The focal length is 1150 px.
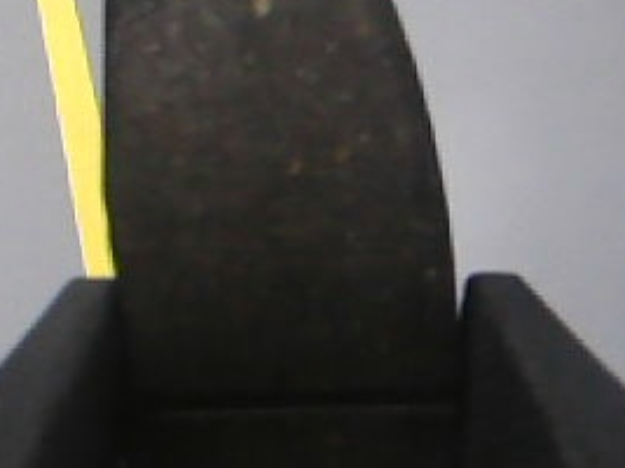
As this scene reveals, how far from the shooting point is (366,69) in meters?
0.120

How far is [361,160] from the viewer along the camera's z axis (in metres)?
0.119

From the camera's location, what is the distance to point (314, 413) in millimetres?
123

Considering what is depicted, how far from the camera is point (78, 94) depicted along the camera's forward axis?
1.649 metres

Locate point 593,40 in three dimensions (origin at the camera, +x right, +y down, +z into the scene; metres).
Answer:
(0.476, -0.326, 1.942)

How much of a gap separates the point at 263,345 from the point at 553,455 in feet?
0.113

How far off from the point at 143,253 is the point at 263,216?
0.013 metres

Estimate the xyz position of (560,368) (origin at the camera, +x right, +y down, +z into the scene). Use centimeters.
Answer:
(2.2, 1.2, 10.7)

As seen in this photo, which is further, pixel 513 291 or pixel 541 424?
pixel 513 291

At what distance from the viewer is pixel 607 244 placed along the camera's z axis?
63.52 inches

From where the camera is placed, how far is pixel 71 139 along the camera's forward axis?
5.190 feet

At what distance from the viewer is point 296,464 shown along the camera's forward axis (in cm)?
12.5

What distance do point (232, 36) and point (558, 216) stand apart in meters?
1.557

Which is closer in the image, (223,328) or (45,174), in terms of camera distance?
(223,328)

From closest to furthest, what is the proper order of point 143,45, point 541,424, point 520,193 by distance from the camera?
point 541,424 < point 143,45 < point 520,193

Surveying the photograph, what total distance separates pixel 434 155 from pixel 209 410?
0.114ft

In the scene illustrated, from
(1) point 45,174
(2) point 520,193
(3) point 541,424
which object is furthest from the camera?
(2) point 520,193

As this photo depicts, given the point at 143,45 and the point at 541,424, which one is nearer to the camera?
the point at 541,424

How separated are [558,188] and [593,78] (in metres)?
0.292

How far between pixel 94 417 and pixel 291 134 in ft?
0.110

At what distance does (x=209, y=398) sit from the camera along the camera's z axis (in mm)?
121

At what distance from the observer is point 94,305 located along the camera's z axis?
0.391 ft

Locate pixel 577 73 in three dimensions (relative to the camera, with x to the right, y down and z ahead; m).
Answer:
(0.431, -0.260, 1.871)
